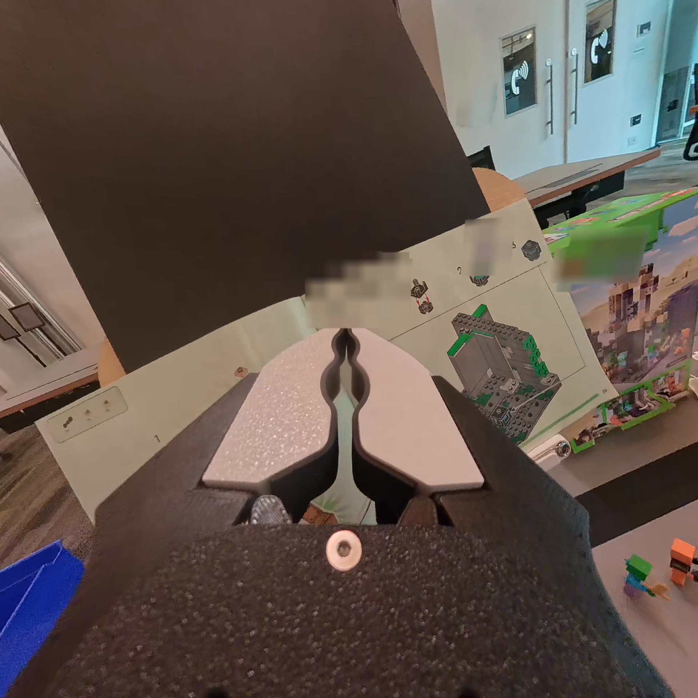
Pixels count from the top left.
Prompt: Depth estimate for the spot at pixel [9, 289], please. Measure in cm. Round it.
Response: The spot at pixel [9, 289] sits about 360 centimeters away.

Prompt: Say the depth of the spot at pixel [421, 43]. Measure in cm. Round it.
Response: It's about 375 centimeters away.

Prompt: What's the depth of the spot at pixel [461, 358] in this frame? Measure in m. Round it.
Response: About 0.22 meters.

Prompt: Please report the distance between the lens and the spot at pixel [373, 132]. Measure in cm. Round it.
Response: About 22 centimeters from the camera.

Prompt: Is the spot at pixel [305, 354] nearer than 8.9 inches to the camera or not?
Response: Yes.

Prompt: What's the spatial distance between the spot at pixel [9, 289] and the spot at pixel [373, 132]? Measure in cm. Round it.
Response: Around 541 centimeters, point to point.

